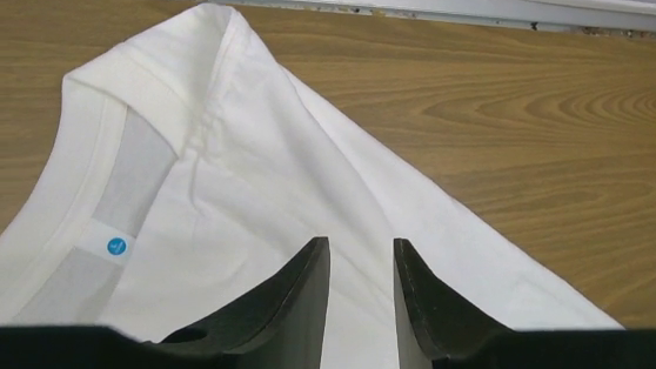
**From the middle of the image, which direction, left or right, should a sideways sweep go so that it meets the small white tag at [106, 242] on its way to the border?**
Left.

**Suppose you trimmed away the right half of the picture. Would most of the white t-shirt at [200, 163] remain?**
Yes.

